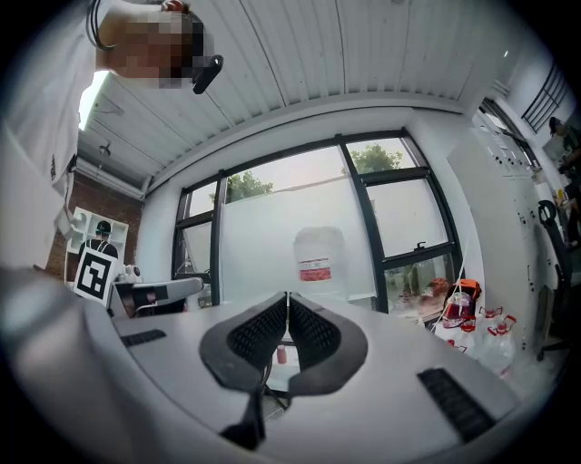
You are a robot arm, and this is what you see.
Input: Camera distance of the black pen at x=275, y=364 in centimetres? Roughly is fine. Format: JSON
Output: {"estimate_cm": null}
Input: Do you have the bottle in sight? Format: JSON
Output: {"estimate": true}
